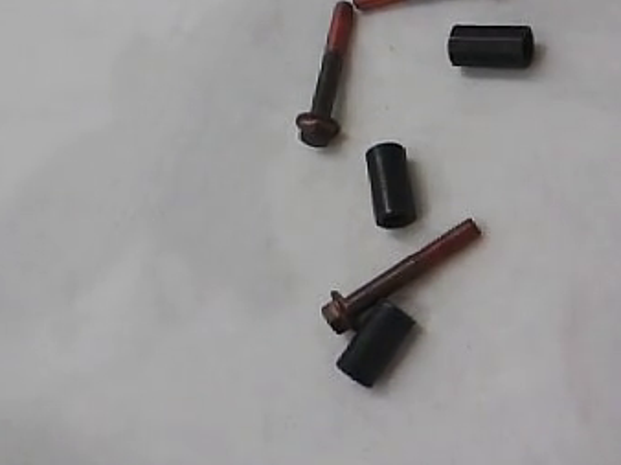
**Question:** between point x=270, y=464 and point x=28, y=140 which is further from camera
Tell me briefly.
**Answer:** From the camera's viewpoint, the farther of point x=270, y=464 and point x=28, y=140 is point x=28, y=140.

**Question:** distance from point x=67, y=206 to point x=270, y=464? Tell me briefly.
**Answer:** From point x=67, y=206 to point x=270, y=464 it is 173 mm.

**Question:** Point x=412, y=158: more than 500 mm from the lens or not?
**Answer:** Nope.

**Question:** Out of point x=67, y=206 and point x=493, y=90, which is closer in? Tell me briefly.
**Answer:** Out of point x=67, y=206 and point x=493, y=90, closest to the camera is point x=493, y=90.

